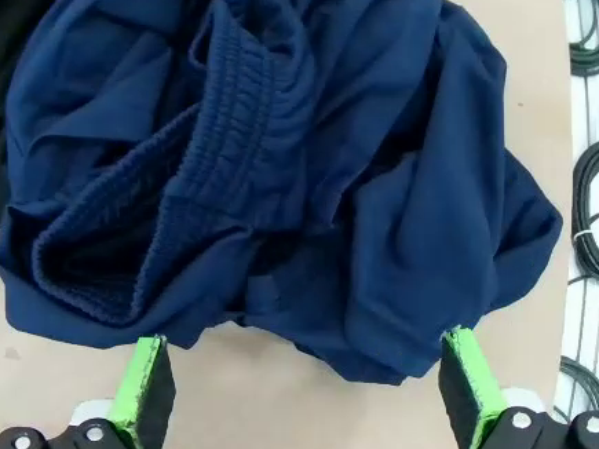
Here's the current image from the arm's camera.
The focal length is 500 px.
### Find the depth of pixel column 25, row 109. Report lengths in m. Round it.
0.19m

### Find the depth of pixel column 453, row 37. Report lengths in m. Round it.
0.26m

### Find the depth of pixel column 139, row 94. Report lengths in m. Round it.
0.20m

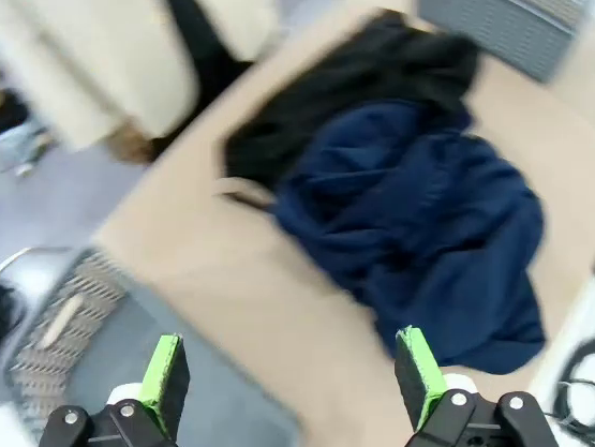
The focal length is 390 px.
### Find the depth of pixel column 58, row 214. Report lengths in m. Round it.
1.62m

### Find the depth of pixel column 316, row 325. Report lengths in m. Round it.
0.44m

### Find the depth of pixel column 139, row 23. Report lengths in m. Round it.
0.54m

